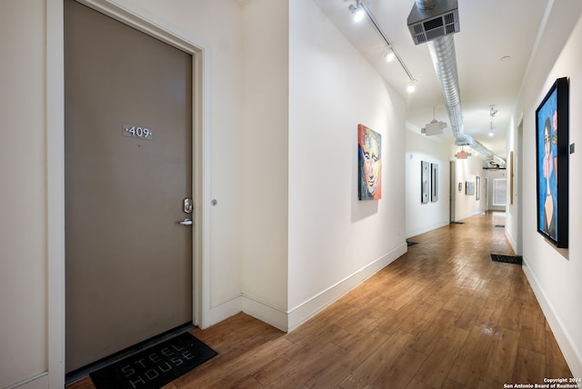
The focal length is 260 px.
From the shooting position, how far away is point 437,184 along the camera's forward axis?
28.7 ft

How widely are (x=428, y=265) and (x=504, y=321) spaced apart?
183 centimetres

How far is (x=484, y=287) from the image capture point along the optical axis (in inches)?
131

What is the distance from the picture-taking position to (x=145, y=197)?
2.08 m

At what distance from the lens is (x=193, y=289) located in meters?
2.38

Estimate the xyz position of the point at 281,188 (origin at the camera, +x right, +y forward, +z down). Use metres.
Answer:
(-0.09, 2.35, -0.05)

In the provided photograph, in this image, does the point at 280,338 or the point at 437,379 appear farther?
the point at 280,338

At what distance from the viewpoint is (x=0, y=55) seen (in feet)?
4.53

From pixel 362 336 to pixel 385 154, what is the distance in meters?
2.89

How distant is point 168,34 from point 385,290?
3.55 metres

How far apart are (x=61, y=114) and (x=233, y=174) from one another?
135cm

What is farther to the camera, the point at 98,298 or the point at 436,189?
the point at 436,189

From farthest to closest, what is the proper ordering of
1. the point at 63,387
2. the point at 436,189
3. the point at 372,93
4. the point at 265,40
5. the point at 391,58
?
1. the point at 436,189
2. the point at 372,93
3. the point at 391,58
4. the point at 265,40
5. the point at 63,387

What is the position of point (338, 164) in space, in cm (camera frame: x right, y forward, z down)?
(56, 303, -35)

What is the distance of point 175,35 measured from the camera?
2.12 metres

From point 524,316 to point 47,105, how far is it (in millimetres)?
4276

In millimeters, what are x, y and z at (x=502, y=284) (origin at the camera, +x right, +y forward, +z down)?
(2862, 3471, 1212)

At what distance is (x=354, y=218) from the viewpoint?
11.1ft

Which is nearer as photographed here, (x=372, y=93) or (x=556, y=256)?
(x=556, y=256)

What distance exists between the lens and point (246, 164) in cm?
263

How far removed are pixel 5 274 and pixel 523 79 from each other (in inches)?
259

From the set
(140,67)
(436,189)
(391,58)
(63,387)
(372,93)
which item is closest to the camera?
(63,387)

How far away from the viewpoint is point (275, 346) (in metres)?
2.08
